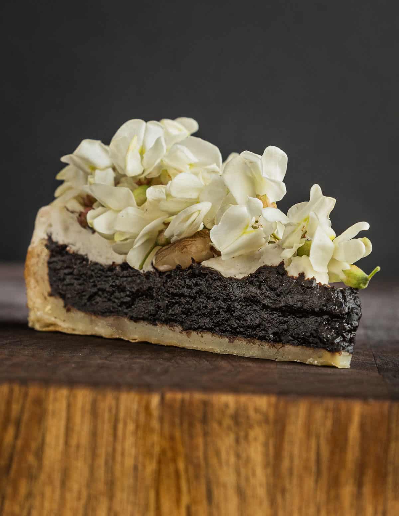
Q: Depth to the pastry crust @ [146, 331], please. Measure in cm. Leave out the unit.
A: 32.2
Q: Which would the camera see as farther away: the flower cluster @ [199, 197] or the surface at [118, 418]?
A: flower cluster @ [199, 197]
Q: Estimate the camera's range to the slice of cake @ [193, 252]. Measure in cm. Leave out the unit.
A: 30.6
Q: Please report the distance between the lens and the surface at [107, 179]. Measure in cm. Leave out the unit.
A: 32.6
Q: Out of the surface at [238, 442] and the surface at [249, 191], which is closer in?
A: surface at [238, 442]
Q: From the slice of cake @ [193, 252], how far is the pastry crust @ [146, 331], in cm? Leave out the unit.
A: 3.5
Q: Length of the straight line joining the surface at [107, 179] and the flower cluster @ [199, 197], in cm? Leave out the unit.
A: 3.9
